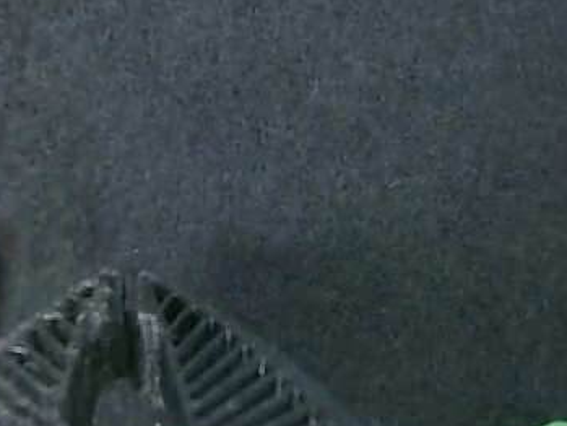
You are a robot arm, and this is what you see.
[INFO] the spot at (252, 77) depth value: 16 centimetres
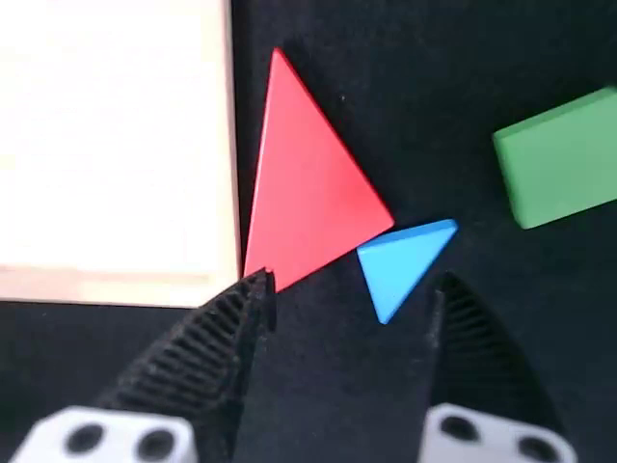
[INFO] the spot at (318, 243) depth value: 16 centimetres
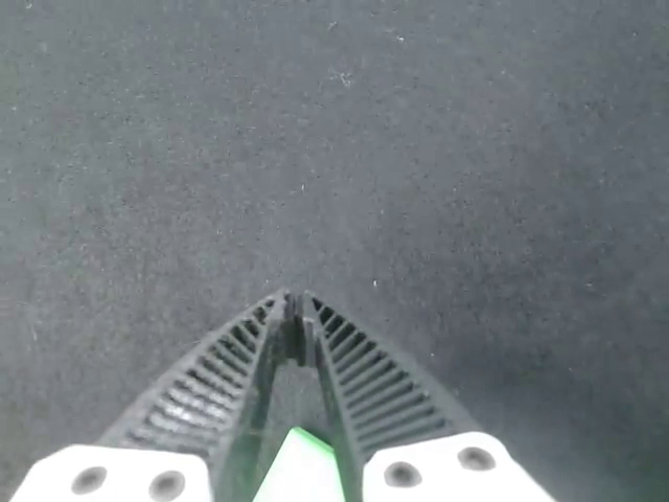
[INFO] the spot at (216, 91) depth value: 21 centimetres
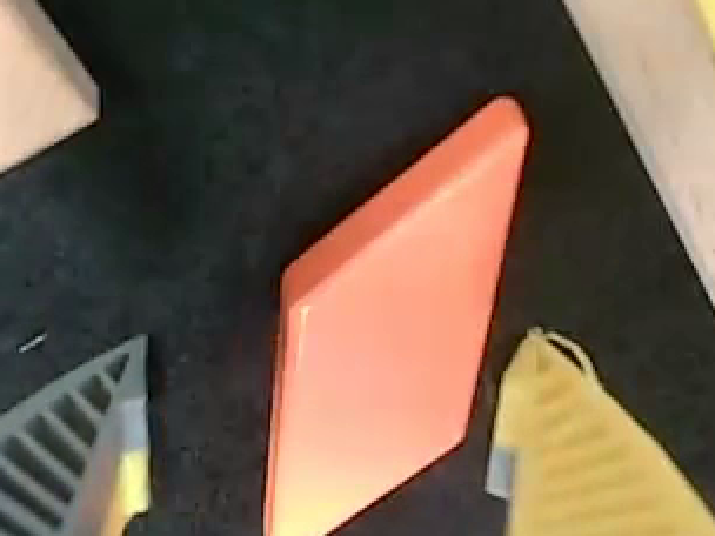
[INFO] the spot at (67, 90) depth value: 10 centimetres
